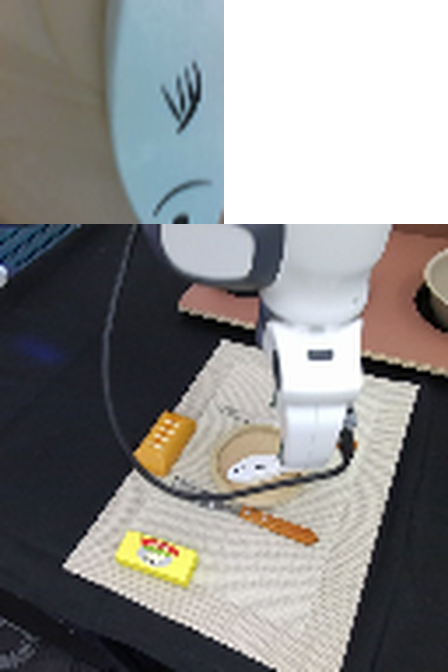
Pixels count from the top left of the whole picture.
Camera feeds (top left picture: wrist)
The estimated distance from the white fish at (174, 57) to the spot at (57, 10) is 3.3 centimeters.
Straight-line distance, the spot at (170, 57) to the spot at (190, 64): 0.5 centimeters.
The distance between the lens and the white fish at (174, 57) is 12.1 centimeters.
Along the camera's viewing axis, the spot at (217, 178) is 13.4 centimeters out.
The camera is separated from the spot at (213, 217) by 13.8 centimeters.
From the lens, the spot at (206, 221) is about 13.8 centimeters away.
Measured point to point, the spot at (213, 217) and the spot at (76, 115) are 4.5 centimeters apart.
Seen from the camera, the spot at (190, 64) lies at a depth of 12.2 centimeters.
